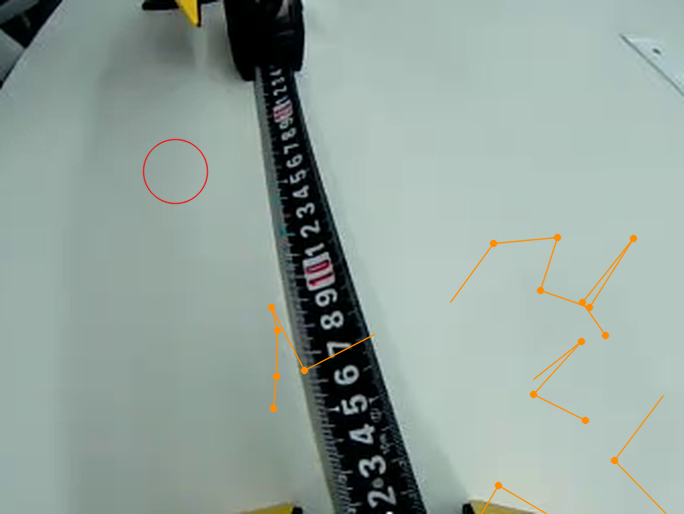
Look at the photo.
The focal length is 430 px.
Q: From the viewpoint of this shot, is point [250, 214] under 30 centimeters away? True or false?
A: True.
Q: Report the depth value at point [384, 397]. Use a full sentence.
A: Point [384, 397] lies at roughly 12.5 centimeters from the camera.
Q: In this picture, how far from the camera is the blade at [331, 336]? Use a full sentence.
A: The estimated depth of the blade at [331, 336] from the camera is 14.0 centimeters.
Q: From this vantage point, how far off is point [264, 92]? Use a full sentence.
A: Along the camera's viewing axis, point [264, 92] is 22.2 centimeters out.
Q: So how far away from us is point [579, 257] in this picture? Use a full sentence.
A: From the viewpoint of this photo, point [579, 257] is 16.3 centimeters away.
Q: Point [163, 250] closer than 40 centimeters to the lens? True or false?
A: True.
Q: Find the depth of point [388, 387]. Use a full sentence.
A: The z-distance from the camera to point [388, 387] is 14.0 centimeters.
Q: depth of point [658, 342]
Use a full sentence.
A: Measured from the camera, point [658, 342] is 13.9 centimeters away.
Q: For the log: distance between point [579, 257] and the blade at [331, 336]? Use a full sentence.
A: The Euclidean distance from point [579, 257] to the blade at [331, 336] measures 11.0 centimeters.
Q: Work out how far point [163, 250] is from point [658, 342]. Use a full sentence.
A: The vector from point [163, 250] to point [658, 342] has a length of 21.4 centimeters.
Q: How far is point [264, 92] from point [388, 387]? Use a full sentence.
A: Measured point to point, point [264, 92] and point [388, 387] are 16.8 centimeters apart.
